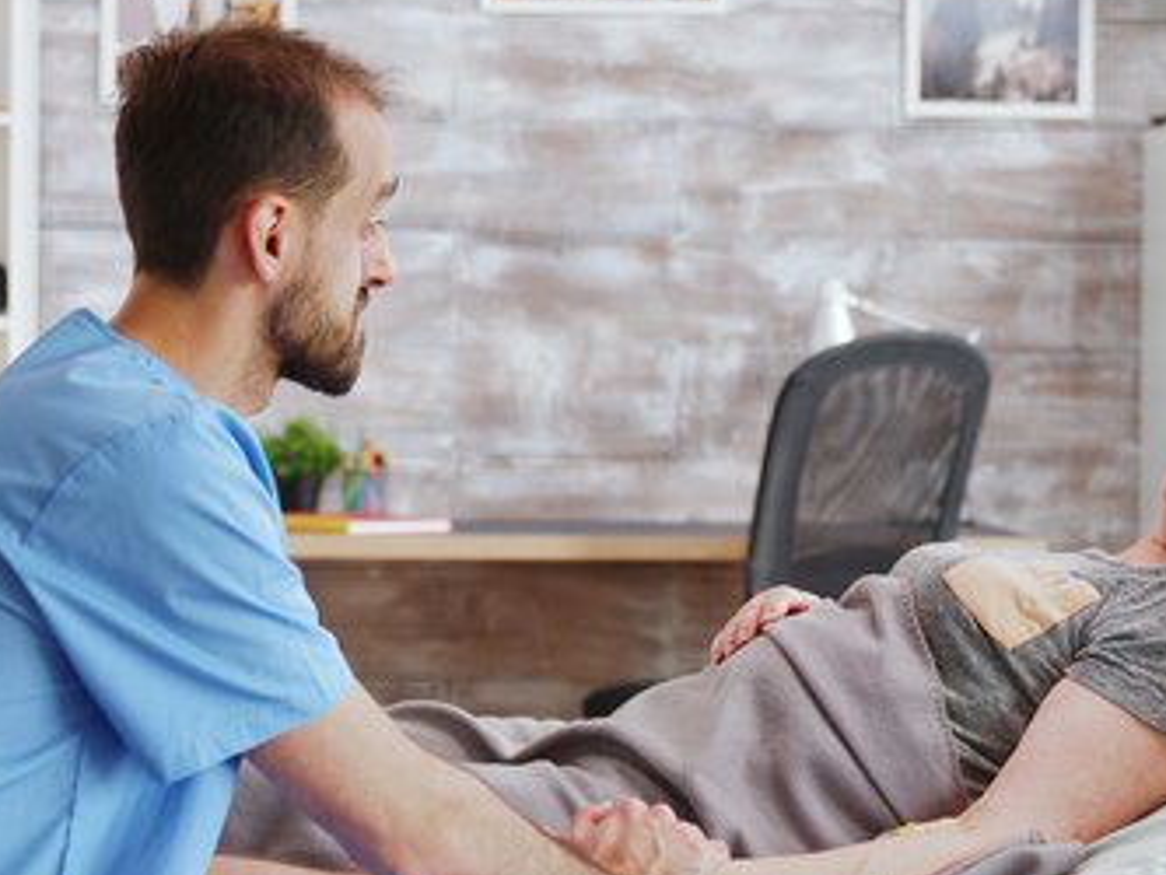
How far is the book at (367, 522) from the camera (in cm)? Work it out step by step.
Edge pixels: (285, 523), (451, 523)
True size ≈ 25.7 cm
Size in the image = 451 − 285 = 166 px
Focal length ≈ 3070 px
Depth = focal length × true size ÷ size in the image = 3070 × 25.7 ÷ 166 = 475.3 cm
